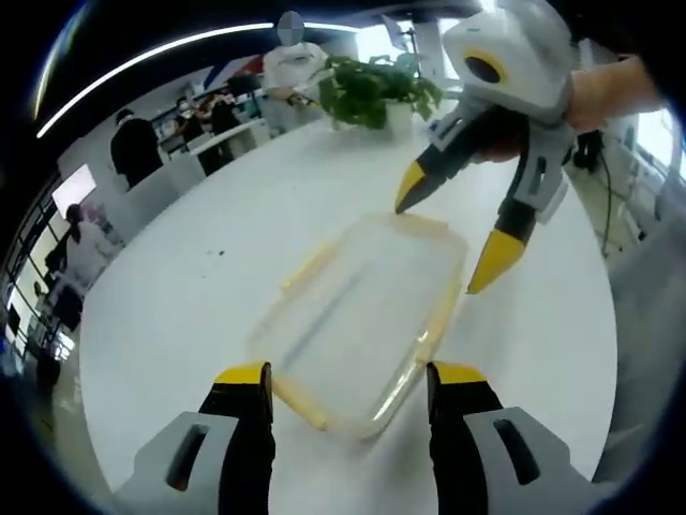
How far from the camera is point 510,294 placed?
19.9 cm

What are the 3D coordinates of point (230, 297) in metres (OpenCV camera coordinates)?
(-0.155, 0.050, 0.269)

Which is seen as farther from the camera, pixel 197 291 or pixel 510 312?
pixel 197 291

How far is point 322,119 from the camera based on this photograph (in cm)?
111.2

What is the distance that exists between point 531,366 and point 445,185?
0.326 m

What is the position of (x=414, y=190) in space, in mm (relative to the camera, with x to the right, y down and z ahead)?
(53, -57, 178)

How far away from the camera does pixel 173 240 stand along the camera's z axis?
43.5 cm

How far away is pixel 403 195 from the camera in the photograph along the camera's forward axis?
184mm

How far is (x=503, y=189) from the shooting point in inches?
13.28

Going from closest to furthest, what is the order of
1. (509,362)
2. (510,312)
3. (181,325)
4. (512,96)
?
1. (512,96)
2. (509,362)
3. (510,312)
4. (181,325)

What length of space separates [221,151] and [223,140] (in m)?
0.478

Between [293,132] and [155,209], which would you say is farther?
[293,132]

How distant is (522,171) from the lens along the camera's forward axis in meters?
0.102

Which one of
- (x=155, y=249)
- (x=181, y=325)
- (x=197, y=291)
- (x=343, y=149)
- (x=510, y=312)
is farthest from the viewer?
(x=343, y=149)

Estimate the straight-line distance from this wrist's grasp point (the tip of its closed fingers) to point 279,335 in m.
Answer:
0.108

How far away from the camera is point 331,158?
0.563 m

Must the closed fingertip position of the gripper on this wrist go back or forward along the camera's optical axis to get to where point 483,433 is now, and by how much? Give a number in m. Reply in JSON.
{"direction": "back", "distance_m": 0.080}

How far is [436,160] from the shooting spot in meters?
0.158

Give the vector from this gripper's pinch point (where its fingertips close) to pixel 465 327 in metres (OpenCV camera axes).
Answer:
(0.112, 0.013, 0.064)

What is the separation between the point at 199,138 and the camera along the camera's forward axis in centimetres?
256.2

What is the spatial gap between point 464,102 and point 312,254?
0.809ft

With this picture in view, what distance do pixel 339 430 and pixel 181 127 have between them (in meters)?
4.614

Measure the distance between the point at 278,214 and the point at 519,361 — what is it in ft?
1.360

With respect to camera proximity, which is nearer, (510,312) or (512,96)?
(512,96)

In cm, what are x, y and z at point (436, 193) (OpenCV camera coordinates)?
(14.6, -11.1, 35.3)

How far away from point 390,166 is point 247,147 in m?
2.776

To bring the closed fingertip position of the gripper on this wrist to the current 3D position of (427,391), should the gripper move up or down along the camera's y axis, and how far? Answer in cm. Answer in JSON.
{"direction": "down", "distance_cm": 5.8}
